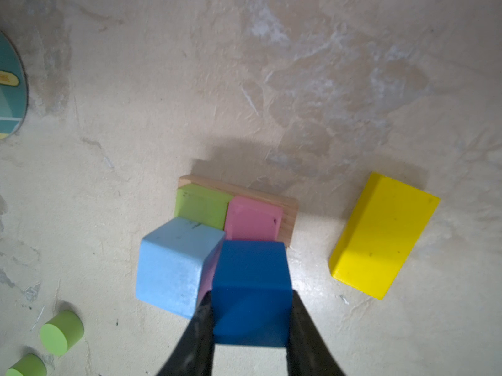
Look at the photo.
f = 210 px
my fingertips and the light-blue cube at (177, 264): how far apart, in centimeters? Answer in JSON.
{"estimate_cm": 3.6}
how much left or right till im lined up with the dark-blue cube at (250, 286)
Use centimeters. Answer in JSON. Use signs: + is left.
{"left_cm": -0.1}
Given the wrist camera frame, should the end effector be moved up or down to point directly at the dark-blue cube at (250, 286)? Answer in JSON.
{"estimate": "up"}
